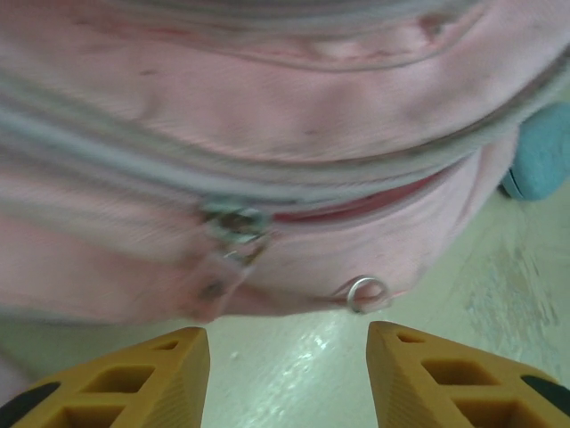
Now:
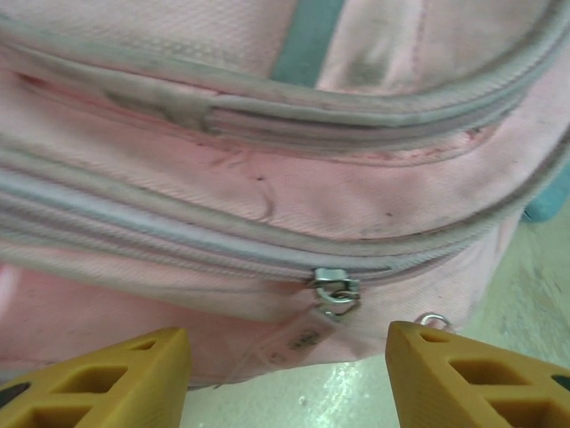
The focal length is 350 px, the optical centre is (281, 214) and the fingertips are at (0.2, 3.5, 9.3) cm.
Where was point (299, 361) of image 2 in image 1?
[211, 313]
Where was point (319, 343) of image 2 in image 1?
[227, 292]
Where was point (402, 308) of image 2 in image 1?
[330, 264]
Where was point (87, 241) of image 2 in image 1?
out of view
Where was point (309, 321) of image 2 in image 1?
[214, 266]
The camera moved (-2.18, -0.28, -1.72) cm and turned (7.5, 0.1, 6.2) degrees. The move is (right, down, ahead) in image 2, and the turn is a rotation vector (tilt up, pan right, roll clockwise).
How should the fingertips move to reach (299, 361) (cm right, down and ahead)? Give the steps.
Match in image 1: (211, 313)
Lens distortion: small
Corrected for the turn = (211, 313) rotated by (-7.5, -0.1, -6.2) degrees = (221, 372)
Shift in x = 221 - 299 = -78 px
Pixels from centre = 221 - 281 = -60 px
Depth = (focal length × move right - pixels from centre × move ahead) / shift = (350 × (-2.18) - (-60) × (-1.72)) / (-78) = (-763 - 103.2) / (-78) = -866.2 / (-78) = 11.1 cm
Right of the camera = (x - centre x) × depth / focal length = (299 - 281) × 11.1 / 350 = 0.6 cm
Down from the camera = (y - centre y) × depth / focal length = (361 - 214) × 11.1 / 350 = 4.7 cm
Offset = (right, down, depth) - fingertips = (0.6, 4.7, 11.1) - (0.2, 3.5, 9.3) = (0.4, 1.2, 1.8) cm
If I closed now, would that point be between the fingertips? no
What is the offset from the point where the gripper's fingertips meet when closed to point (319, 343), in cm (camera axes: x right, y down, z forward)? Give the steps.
Match in image 1: (227, 292)
Lens distortion: small
Corrected for the turn = (227, 292) rotated by (-7.5, -0.1, -6.2) degrees = (236, 348)
Shift in x = 236 - 319 = -83 px
Pixels from centre = 236 - 281 = -45 px
Depth = (focal length × move right - pixels from centre × move ahead) / shift = (350 × (-2.18) - (-45) × (-1.72)) / (-83) = (-763 - 77.4) / (-83) = -840.4 / (-83) = 10.1 cm
Right of the camera = (x - centre x) × depth / focal length = (319 - 281) × 10.1 / 350 = 1.1 cm
Down from the camera = (y - centre y) × depth / focal length = (343 - 214) × 10.1 / 350 = 3.7 cm
Offset = (right, down, depth) - fingertips = (1.1, 3.7, 10.1) - (0.2, 3.5, 9.3) = (0.9, 0.2, 0.8) cm
If I closed now, would that point be between the fingertips? maybe
